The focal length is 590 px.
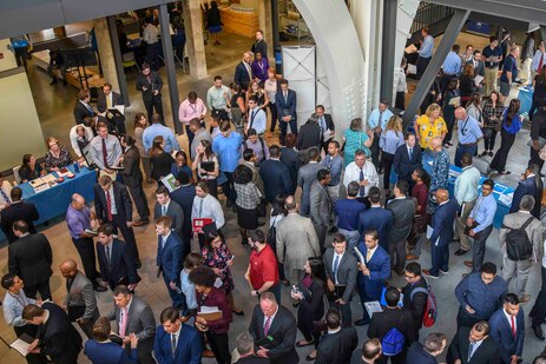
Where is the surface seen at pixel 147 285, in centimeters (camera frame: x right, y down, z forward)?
(-171, 143, 813)

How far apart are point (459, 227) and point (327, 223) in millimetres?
2021

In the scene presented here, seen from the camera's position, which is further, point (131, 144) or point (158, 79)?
point (158, 79)

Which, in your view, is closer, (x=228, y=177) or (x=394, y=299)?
(x=394, y=299)

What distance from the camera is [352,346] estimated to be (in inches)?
213

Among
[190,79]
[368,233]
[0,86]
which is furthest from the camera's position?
[190,79]

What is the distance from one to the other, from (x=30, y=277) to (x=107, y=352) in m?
2.33

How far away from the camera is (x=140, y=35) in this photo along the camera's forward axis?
1676 cm

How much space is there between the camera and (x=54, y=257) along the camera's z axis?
8942mm

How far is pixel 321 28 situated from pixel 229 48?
8766mm

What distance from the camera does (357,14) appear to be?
33.3 feet

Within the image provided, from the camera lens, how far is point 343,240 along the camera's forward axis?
20.3 ft

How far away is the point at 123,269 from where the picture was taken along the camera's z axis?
725cm

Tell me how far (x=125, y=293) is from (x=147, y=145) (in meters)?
4.30

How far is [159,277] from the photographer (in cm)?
831

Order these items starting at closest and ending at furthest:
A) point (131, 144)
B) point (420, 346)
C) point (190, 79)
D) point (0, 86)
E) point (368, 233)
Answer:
point (420, 346) → point (368, 233) → point (131, 144) → point (0, 86) → point (190, 79)

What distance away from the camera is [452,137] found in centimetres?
1176

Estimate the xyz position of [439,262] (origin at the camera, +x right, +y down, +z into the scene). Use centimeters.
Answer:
(225, 108, 778)

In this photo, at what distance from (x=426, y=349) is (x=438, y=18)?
15.7 meters

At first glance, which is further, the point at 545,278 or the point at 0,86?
the point at 0,86

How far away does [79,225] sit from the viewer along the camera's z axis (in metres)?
7.51

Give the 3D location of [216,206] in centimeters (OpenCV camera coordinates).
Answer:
(-70, 31, 737)

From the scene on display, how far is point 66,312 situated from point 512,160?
27.1 feet
